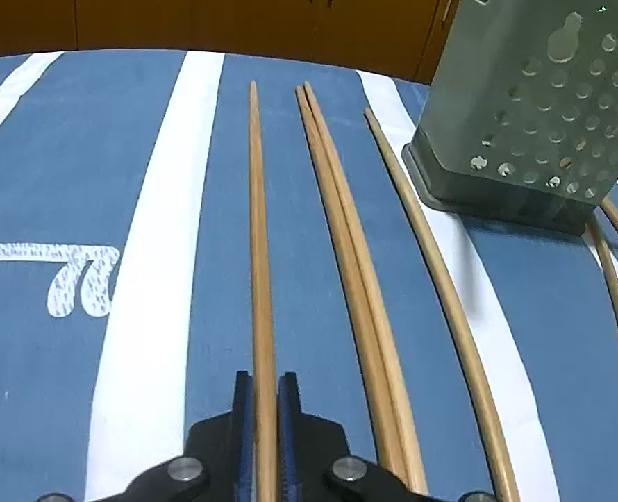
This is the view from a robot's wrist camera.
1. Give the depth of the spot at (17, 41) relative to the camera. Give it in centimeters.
Around 107.6 cm
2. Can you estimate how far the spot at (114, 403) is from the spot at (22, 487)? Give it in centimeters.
Around 4.0 cm
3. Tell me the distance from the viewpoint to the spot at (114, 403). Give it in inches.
Around 4.5 in
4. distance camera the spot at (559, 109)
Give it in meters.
Around 0.175 m
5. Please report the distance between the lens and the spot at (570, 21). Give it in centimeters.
Around 13.8 cm
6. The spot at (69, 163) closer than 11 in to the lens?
Yes
